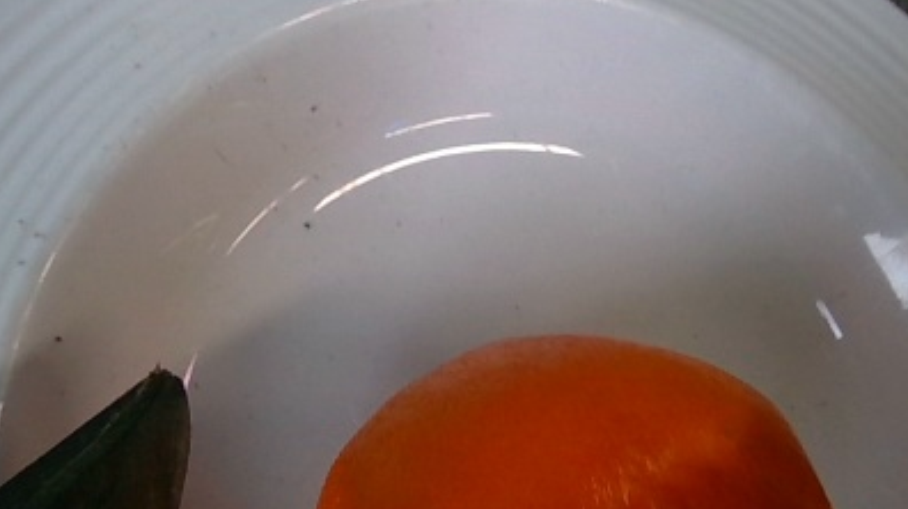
How deep is the white plate near (338, 113) relative to the fingertips, in the gripper's pointing direction?
0.061 m.

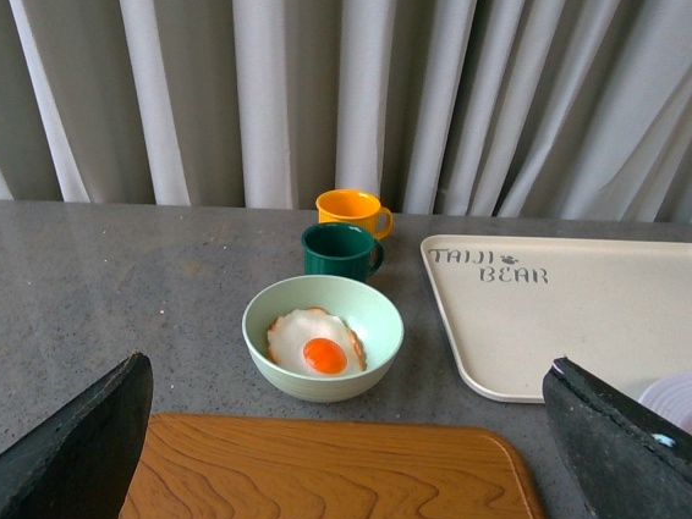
How deep is the wooden board near (223, 484) relative to the fingertips, in the gripper's pointing direction?
0.125 m.

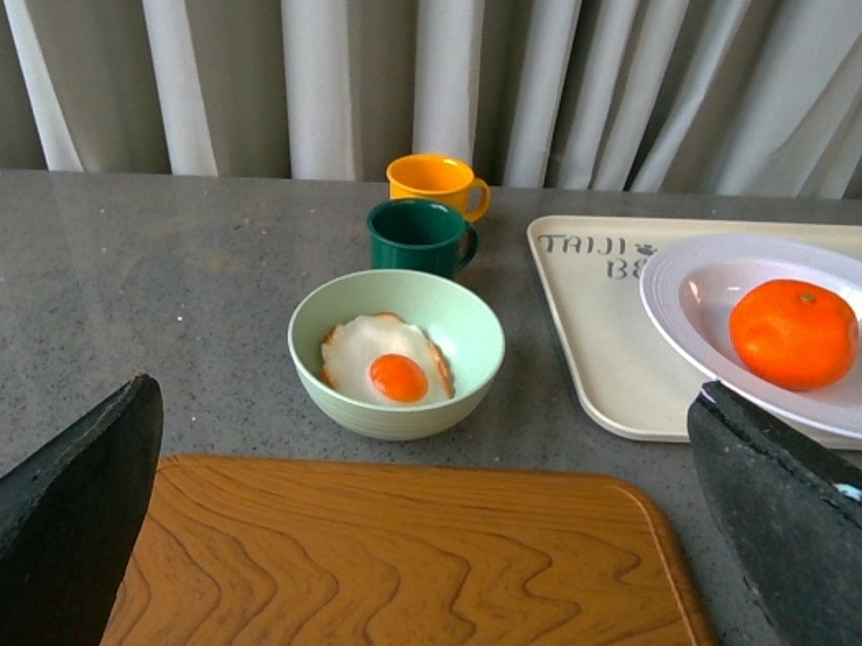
How deep is the orange near (795, 329) relative to the fingertips, in the gripper's pointing direction?
0.251 m.

